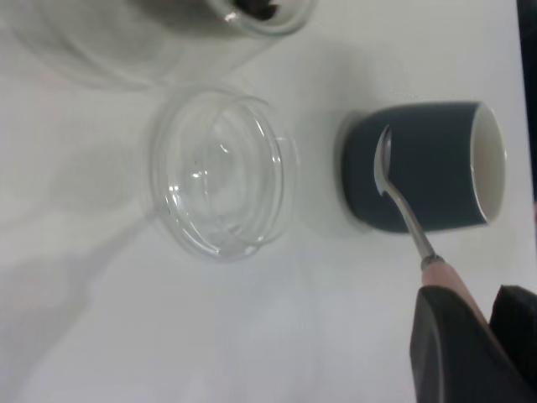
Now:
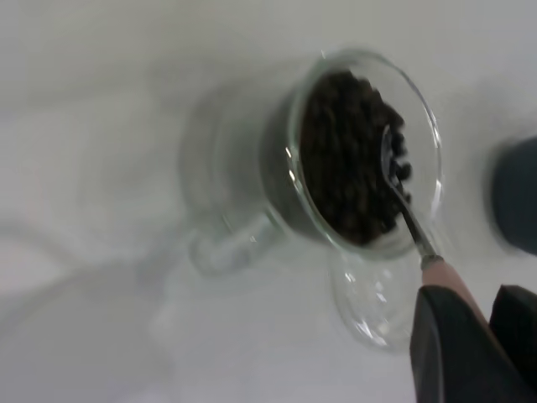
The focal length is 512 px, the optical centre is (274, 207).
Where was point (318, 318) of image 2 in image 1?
[136, 190]
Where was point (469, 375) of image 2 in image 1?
on the gripper
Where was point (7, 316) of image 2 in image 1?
out of view
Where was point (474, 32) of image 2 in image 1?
out of view
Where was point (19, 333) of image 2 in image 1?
out of view
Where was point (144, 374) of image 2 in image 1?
out of view
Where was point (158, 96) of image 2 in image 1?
out of view
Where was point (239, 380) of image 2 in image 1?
out of view
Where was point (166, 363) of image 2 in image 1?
out of view
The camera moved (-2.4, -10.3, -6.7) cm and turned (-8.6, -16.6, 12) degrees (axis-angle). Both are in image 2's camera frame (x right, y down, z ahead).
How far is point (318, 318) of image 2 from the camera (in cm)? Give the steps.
In image 1: (136, 190)
Lens distortion: small
With the camera's turn undone = (136, 190) rotated by (8.6, 16.6, -12) degrees = (277, 127)
Parallax in y = 127 - 318 = -191 px
Pixels from centre = 127 - 207 = -80 px
Depth = (focal length · move down - pixels from centre · move ahead) / parallax = (512 · (-10.3) - (-80) · (-6.7)) / (-191) = (-5273.6 - 536) / (-191) = -5809.6 / (-191) = 30.4 cm
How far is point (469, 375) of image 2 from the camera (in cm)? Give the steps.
In image 1: it moves with the camera, so can't triangulate
Depth ≈ 8.9 cm
